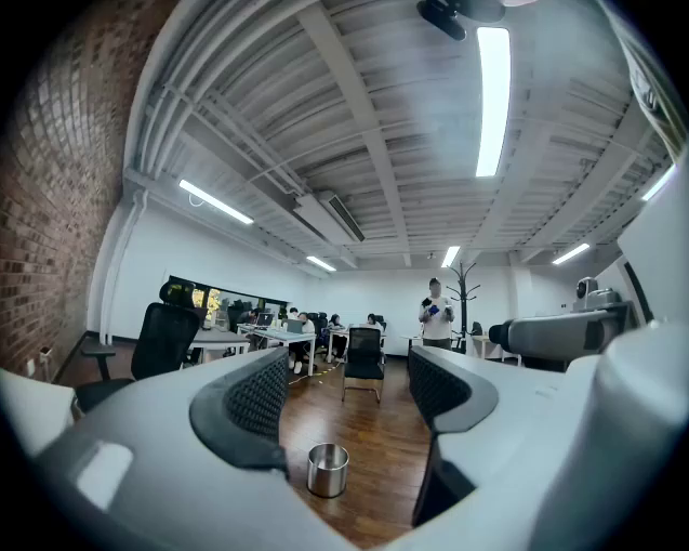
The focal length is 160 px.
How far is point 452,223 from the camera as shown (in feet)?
8.72

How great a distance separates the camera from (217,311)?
2.96 metres

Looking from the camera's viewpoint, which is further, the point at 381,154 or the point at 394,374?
the point at 394,374

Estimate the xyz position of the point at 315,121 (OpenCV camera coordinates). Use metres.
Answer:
(-0.299, -1.523, 1.242)

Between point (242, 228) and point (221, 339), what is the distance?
2.36m

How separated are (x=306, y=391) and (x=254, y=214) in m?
3.30

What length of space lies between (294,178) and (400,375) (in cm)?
371.7

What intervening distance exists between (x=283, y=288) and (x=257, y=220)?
219.9cm

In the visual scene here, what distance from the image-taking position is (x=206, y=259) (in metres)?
2.73

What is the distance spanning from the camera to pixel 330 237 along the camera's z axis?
3150 millimetres

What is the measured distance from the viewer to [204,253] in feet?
8.87

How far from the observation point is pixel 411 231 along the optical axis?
10.311ft

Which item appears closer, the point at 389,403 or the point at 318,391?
the point at 389,403

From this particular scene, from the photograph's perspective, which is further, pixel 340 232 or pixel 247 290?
pixel 247 290

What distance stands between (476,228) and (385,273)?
104.98 inches

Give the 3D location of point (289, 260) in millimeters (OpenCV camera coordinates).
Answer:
(-1440, -393, 4140)

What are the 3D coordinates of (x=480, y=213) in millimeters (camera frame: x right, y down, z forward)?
(2357, -1059, 2222)

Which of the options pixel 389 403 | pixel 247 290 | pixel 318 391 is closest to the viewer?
pixel 389 403

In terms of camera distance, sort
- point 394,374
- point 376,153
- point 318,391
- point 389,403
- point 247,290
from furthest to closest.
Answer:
point 247,290 → point 394,374 → point 318,391 → point 389,403 → point 376,153

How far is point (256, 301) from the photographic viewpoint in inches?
159.43

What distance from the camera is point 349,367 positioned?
2005mm

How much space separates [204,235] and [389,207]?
11.435 ft

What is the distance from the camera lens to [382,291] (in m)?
4.63
